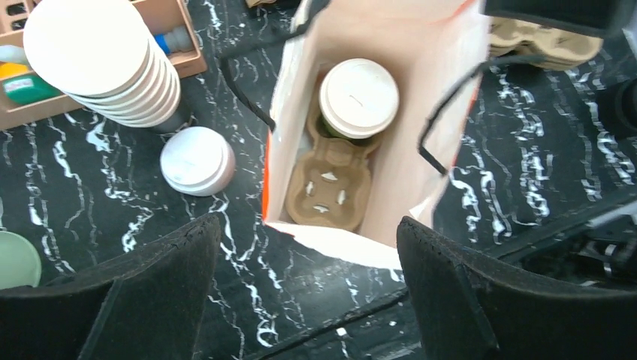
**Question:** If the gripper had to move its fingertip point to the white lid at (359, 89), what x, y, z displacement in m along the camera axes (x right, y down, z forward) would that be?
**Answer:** (0.054, -0.122, 0.212)

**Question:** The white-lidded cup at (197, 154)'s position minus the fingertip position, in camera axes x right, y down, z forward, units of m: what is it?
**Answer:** (-0.143, -0.054, 0.261)

